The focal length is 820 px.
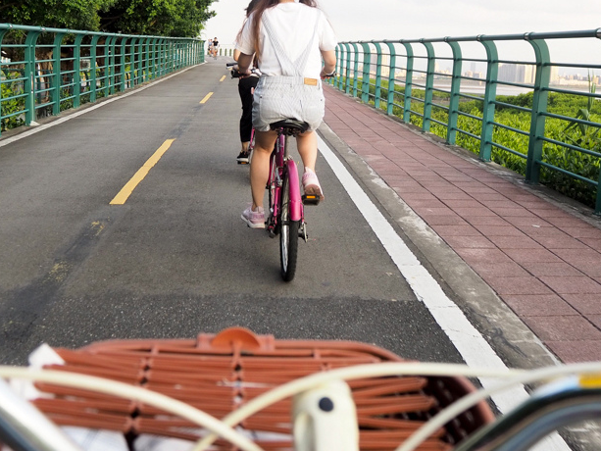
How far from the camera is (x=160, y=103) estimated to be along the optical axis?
62.0ft

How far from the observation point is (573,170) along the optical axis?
8.43 m

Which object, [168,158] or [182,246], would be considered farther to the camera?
[168,158]

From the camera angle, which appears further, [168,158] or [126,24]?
[126,24]

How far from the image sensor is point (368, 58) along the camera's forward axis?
21.3 metres

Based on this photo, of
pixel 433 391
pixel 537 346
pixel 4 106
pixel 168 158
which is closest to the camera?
pixel 433 391

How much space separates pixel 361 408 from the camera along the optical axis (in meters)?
1.63

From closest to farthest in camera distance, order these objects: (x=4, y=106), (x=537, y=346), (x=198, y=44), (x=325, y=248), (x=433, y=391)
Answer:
(x=433, y=391), (x=537, y=346), (x=325, y=248), (x=4, y=106), (x=198, y=44)

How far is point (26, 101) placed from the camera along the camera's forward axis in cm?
1292

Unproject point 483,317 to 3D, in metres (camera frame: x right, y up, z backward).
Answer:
(1.02, -0.51, -4.57)

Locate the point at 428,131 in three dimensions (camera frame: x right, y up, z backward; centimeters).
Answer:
(220, 161, -1406)

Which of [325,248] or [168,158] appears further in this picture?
[168,158]

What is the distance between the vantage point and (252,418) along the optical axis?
1544 mm

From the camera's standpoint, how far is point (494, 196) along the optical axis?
26.5 feet

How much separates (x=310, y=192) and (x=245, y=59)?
3.77 feet

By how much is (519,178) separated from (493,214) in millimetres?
2202

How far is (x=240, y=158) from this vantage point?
9464 mm

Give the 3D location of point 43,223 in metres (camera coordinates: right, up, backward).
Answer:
(-2.02, 0.02, -6.41)

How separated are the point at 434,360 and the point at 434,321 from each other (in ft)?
2.09

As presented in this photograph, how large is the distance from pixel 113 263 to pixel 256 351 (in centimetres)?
365

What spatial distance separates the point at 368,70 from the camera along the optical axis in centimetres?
2130

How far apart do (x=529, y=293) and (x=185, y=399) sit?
12.4 feet

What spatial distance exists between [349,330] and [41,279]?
1.95m
